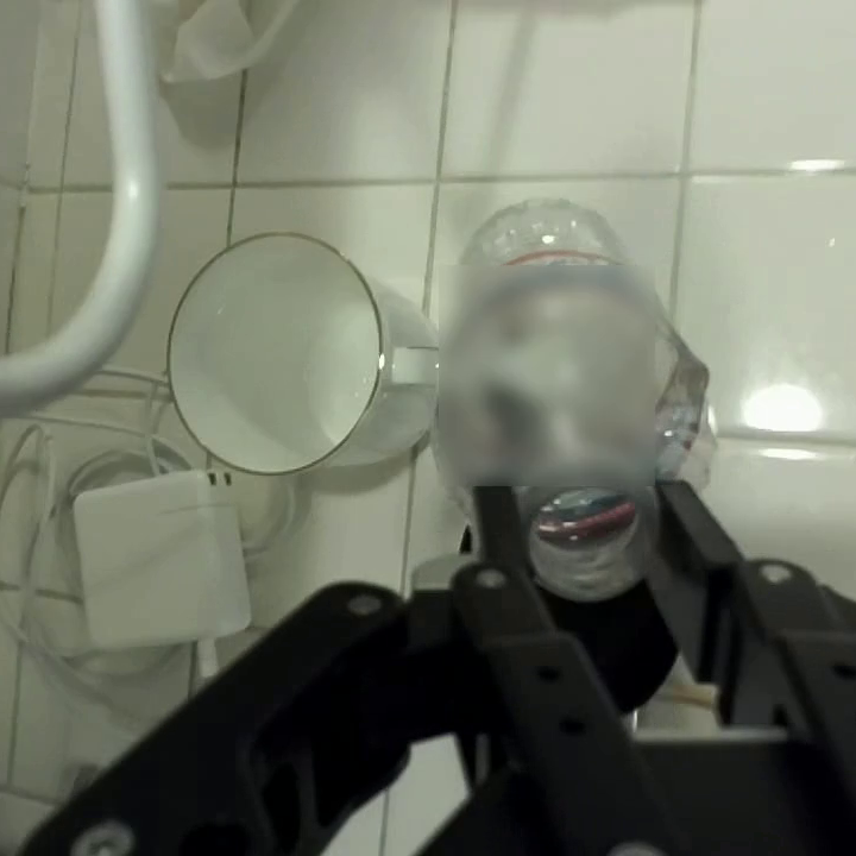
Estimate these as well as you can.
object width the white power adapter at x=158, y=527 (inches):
3.1
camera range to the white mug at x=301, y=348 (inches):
15.1
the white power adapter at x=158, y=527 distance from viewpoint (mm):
397
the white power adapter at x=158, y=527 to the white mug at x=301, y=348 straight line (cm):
10.5
